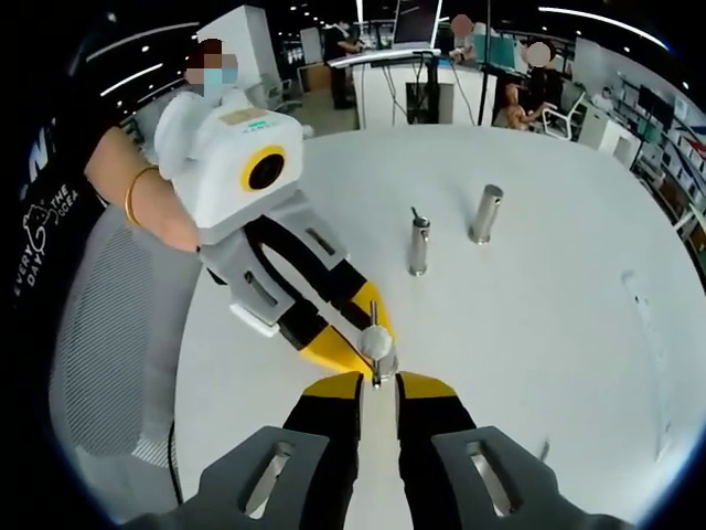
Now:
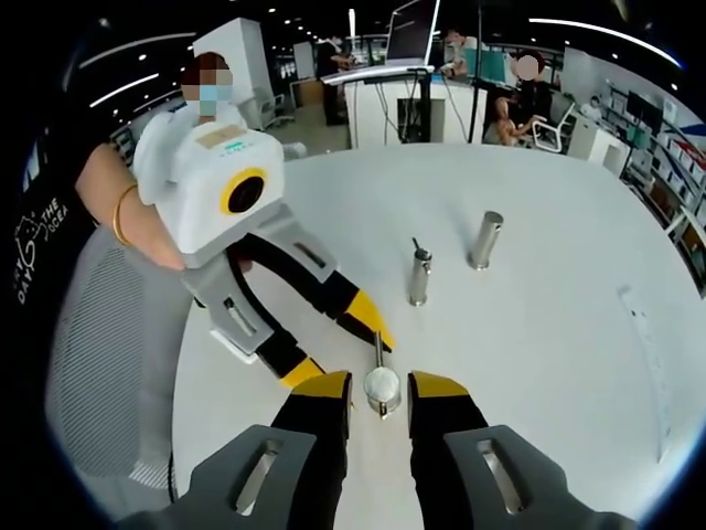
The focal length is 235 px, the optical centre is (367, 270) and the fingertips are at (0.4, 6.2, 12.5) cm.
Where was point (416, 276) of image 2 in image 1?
[415, 246]
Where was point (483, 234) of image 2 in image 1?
[483, 208]
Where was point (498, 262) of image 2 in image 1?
[498, 237]
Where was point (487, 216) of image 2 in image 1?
[487, 190]
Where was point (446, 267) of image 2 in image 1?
[446, 240]
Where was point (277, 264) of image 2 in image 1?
[288, 249]
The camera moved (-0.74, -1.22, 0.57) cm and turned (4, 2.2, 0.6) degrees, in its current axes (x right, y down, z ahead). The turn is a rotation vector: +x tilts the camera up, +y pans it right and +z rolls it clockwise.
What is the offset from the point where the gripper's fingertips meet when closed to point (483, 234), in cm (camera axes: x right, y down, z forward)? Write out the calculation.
In image 1: (483, 208)
Lens distortion: too large to triangulate
Depth ≈ 20.7 cm
Right of the camera ≈ 11.2 cm
Down from the camera ≈ -3.4 cm
From the fingertips = (right, down, depth) − fingertips = (11.2, -3.4, 20.7) − (0.4, 6.2, 12.5) = (10.8, -9.6, 8.2) cm
Between the fingers? no
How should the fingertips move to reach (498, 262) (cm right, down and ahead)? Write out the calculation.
In image 1: (498, 237)
Lens distortion: too large to triangulate
Depth ≈ 24.1 cm
Right of the camera ≈ 15.0 cm
Down from the camera ≈ -0.9 cm
From the fingertips = (right, down, depth) − fingertips = (15.0, -0.9, 24.1) − (0.4, 6.2, 12.5) = (14.6, -7.1, 11.6) cm
Between the fingers? no
